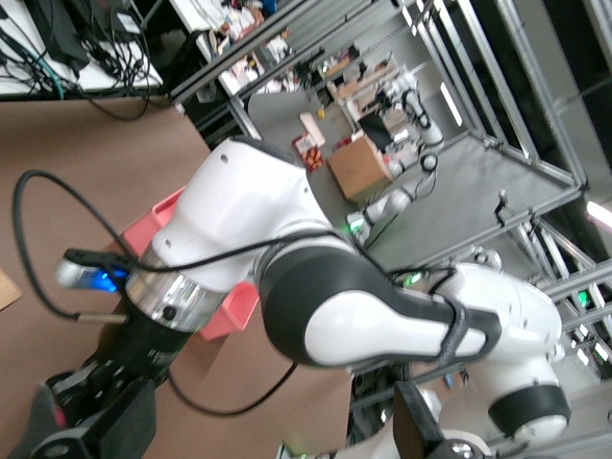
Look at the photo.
Work out whether the surface at (145, 445) or the surface at (360, 304) is the more distant one. -> the surface at (360, 304)
The surface at (70, 291) vs the surface at (531, 288): how much deeper into the scene is the first? -> 18.0 cm
